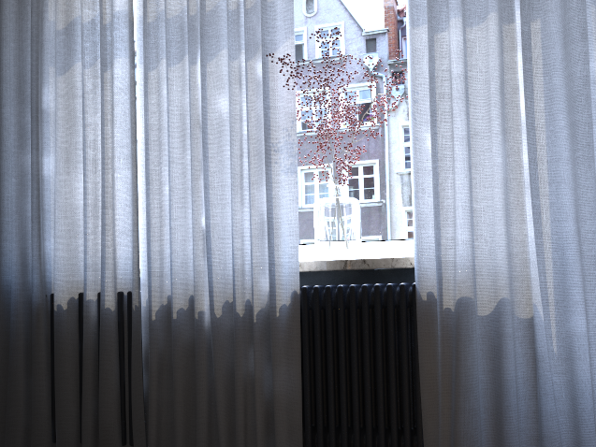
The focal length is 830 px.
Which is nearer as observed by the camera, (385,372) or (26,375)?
(385,372)

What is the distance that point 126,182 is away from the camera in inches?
131

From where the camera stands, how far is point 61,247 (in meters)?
3.39

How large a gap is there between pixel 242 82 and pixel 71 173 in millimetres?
842

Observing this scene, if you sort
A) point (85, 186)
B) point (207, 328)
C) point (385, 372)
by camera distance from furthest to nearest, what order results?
point (85, 186) → point (207, 328) → point (385, 372)

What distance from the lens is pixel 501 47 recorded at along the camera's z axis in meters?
2.67

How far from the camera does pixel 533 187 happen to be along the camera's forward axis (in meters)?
2.59

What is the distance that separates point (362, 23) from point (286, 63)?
0.62m

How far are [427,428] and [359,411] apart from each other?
0.84 ft

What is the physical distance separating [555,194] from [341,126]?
1.05 metres

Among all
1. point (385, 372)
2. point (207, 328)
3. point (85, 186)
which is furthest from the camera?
point (85, 186)

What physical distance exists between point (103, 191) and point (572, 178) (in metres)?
1.78

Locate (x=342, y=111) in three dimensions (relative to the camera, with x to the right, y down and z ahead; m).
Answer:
(0.17, -0.42, 3.10)

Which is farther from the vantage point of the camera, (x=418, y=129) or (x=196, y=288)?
(x=196, y=288)

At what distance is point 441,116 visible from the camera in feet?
8.97

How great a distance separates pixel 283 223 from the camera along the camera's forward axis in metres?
2.99

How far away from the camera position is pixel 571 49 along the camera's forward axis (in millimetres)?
2568

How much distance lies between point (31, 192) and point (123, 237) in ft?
1.51

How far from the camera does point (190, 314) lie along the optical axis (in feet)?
10.3

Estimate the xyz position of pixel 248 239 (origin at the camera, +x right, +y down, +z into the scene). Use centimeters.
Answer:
(-18, 6, 305)

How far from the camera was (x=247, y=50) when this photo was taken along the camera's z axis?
304cm

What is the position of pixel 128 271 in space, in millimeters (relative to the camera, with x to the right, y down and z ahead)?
(-658, 189, 3309)

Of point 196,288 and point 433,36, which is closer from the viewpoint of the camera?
point 433,36
